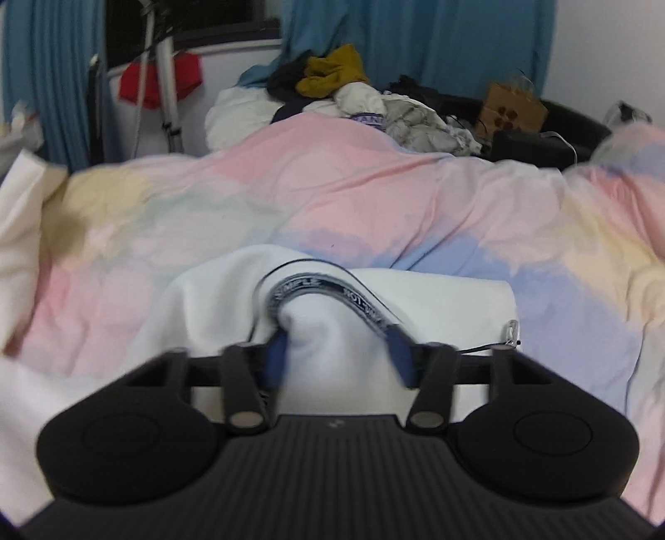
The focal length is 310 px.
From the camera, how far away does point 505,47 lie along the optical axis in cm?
123.5

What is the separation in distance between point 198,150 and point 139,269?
1.424 metres

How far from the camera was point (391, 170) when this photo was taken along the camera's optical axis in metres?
0.393

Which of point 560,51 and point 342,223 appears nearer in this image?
point 342,223

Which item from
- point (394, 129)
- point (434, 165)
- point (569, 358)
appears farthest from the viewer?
point (394, 129)

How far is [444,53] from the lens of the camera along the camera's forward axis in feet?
4.143

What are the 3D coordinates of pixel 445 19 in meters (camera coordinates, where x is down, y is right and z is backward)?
(-1.199, 0.537, -1.139)

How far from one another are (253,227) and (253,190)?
0.233 ft

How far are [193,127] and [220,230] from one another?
1398mm

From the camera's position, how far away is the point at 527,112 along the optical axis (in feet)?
3.776

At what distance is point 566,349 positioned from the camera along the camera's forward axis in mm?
237

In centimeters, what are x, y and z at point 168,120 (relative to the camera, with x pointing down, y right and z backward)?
(-58.6, -71.8, -107.7)

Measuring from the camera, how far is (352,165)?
1.231 ft

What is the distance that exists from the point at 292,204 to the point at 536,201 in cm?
38.9

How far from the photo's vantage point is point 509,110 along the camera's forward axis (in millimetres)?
1201

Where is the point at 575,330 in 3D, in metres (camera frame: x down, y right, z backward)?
(0.076, 0.252, -0.252)

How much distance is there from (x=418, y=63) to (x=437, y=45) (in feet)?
0.473

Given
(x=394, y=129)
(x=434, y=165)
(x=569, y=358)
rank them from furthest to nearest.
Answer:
(x=394, y=129) → (x=434, y=165) → (x=569, y=358)

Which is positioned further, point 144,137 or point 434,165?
point 144,137

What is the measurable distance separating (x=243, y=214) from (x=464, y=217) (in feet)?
0.859

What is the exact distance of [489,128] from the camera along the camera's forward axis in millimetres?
1314

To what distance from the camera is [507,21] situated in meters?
1.127
